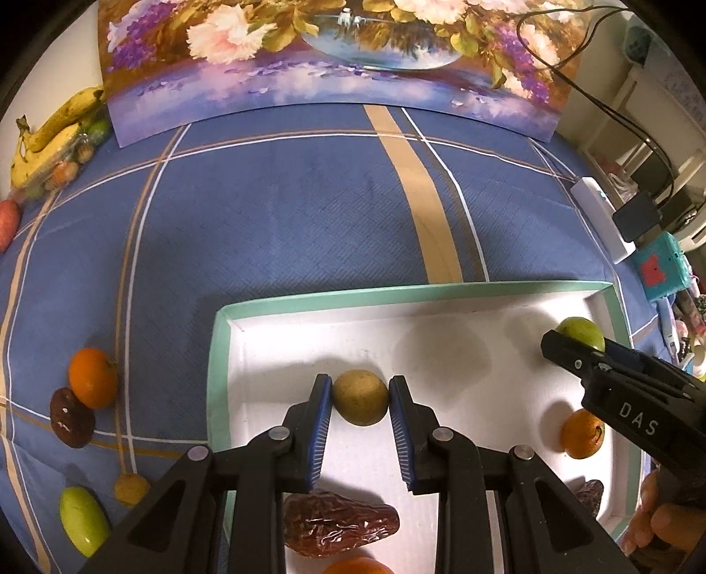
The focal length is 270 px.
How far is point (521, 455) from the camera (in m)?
0.062
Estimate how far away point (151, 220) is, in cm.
14.7
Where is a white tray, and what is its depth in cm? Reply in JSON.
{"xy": [309, 303], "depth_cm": 11.8}
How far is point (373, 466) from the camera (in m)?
0.118
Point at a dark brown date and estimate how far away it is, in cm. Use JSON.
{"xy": [339, 528], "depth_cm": 8.3}
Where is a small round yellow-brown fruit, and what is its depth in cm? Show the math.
Location: (359, 398)
Edge pixels: (360, 369), (360, 426)
Size in pixels = 426 - 369 = 57 px
Physical size ≈ 2.5 cm
Depth = focal length * physical size / size in pixels = 270 * 2.5 / 57 = 11.8 cm
